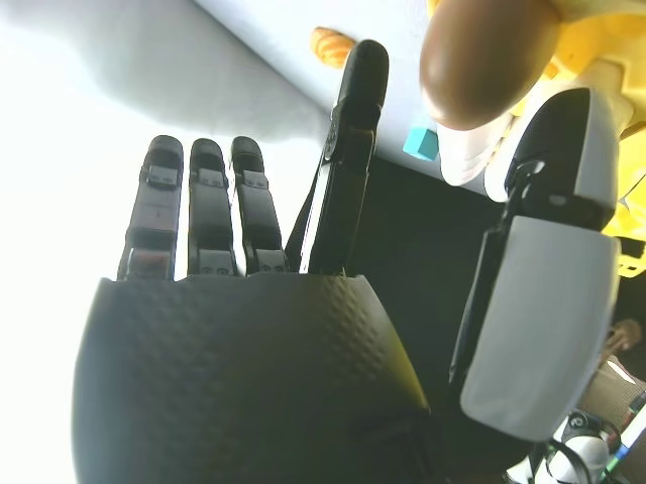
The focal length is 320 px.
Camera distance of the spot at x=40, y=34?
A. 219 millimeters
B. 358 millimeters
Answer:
A
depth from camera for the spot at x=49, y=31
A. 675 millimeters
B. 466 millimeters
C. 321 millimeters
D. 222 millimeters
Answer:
D
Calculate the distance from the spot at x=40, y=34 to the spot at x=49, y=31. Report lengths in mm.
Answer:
7 millimeters
